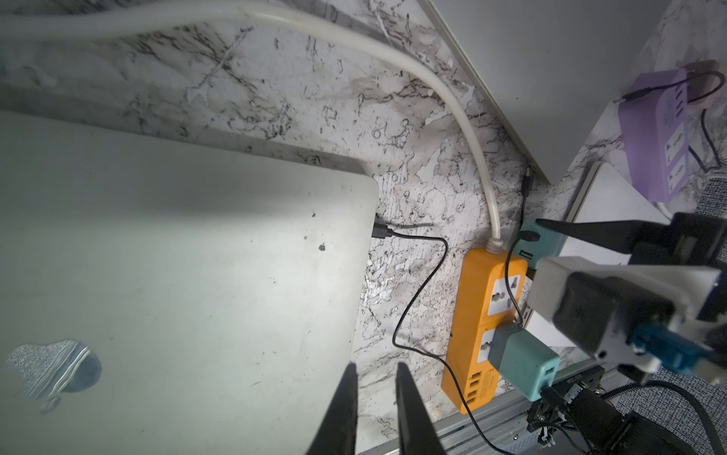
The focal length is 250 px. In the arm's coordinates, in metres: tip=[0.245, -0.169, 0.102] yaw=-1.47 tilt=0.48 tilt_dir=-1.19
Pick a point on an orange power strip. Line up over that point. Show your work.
Orange power strip: pixel (483, 308)
Spot straight below the gripper: (315, 278)
Error right in the picture ≈ 0.134 m
Error up in the picture ≈ -0.051 m
Picture right, in the arm's axes = (cos(yaw), sin(yaw)) = (cos(-1.47), sin(-1.47)) = (0.101, -0.995)
Picture up, in the arm's axes = (-sin(yaw), cos(yaw)) = (0.995, 0.101)
Move = error right × picture right + error up × picture up = 0.134 × (0.101, -0.995) + (-0.051) × (0.995, 0.101) = (-0.037, -0.138) m
Target = tip + move = (0.245, -0.169) + (-0.037, -0.138) = (0.208, -0.307) m
Distance to move = √((-0.037)² + (-0.138)²) = 0.143 m
Lined up already (within 0.02 m)? 0.143 ≥ 0.02, so no
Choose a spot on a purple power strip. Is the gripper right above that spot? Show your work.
Purple power strip: pixel (652, 117)
Spot straight below the gripper: (315, 278)
Error right in the picture ≈ 0.343 m
Error up in the picture ≈ 0.094 m
Picture right, in the arm's axes = (cos(yaw), sin(yaw)) = (cos(-1.47), sin(-1.47)) = (0.101, -0.995)
Picture up, in the arm's axes = (-sin(yaw), cos(yaw)) = (0.995, 0.101)
Move = error right × picture right + error up × picture up = 0.343 × (0.101, -0.995) + 0.094 × (0.995, 0.101) = (0.128, -0.332) m
Target = tip + move = (0.245, -0.169) + (0.128, -0.332) = (0.373, -0.501) m
Distance to move = √(0.128² + (-0.332)²) = 0.356 m
Lined up (within 0.02 m)? 0.356 ≥ 0.02, so no
